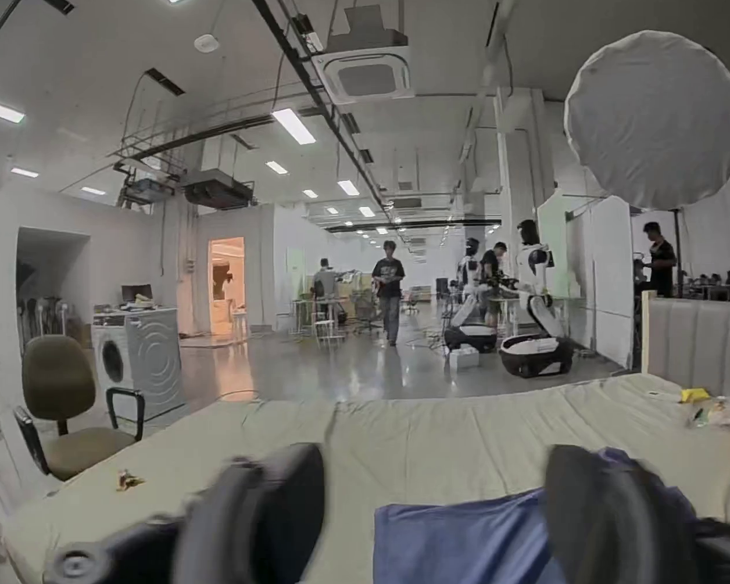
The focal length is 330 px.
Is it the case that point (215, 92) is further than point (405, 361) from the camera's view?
Yes

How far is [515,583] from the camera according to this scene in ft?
1.037

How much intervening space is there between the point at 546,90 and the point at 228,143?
7.254 meters

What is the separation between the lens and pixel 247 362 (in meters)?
4.757

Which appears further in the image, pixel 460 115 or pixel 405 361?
pixel 460 115

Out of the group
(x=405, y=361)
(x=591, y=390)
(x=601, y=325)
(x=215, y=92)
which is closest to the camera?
(x=591, y=390)

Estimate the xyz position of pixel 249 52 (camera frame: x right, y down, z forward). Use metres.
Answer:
(-2.299, -4.212, 4.781)

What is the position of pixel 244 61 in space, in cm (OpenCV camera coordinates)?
(-243.8, -417.9, 502.2)

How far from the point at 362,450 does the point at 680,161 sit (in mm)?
1660

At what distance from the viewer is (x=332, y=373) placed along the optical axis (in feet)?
12.886

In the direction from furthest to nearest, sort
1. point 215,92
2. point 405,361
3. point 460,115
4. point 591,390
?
point 460,115 > point 215,92 > point 405,361 > point 591,390

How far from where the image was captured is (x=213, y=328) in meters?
7.262

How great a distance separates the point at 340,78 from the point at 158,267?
6201 mm

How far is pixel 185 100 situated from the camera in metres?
5.939

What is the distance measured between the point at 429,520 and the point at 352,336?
6.075 metres

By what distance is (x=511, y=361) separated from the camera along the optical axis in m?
2.972

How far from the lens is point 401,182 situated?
27.711 ft

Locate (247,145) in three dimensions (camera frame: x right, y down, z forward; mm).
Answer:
(-3076, -3606, 7601)

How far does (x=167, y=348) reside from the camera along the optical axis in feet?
8.297

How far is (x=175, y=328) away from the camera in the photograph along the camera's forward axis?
8.647ft

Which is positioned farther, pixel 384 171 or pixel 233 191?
pixel 384 171

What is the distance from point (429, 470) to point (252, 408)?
832 mm

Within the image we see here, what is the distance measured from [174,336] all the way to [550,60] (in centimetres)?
702.2
